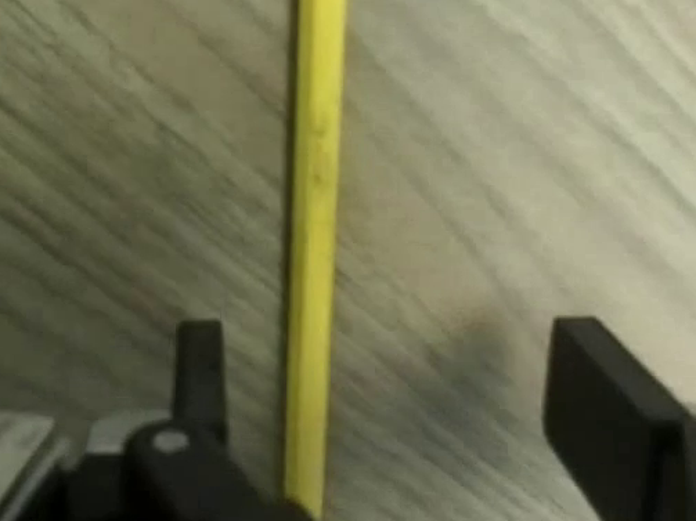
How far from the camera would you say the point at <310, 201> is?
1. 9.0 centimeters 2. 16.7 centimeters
2.
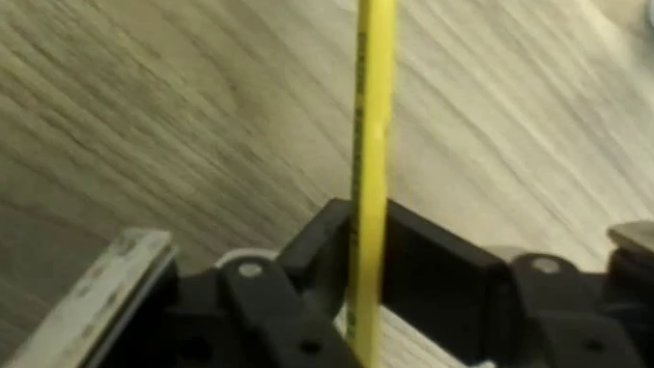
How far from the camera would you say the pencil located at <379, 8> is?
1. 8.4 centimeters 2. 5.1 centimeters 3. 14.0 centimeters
3.
